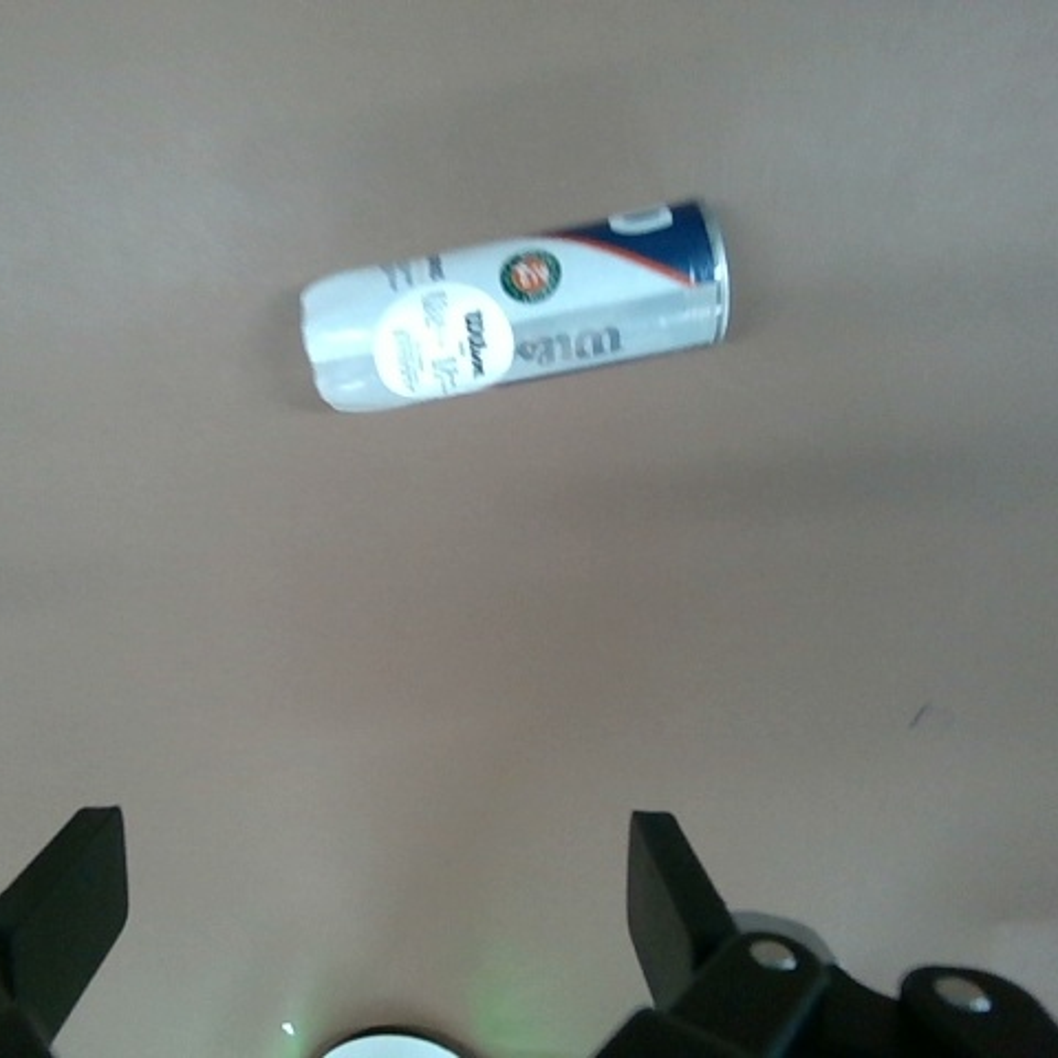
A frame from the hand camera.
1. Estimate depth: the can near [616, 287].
16.3 inches
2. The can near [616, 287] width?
2.7 inches
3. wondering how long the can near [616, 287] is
8.2 inches
